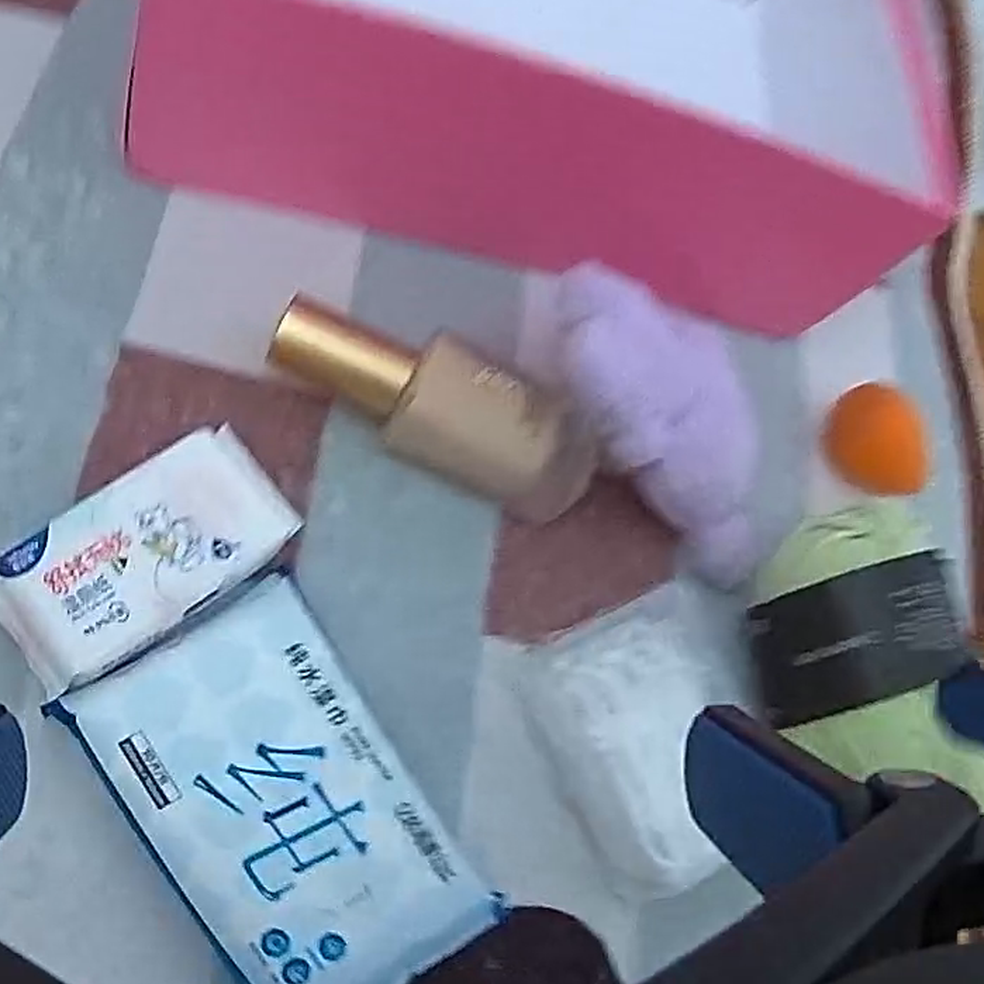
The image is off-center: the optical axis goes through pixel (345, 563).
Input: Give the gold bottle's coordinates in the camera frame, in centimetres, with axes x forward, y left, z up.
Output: 32.2, -3.2, 2.0
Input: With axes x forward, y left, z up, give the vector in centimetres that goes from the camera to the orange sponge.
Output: 37.2, -20.4, 1.3
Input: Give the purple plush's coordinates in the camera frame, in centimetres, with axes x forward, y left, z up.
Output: 31.5, -9.7, 1.6
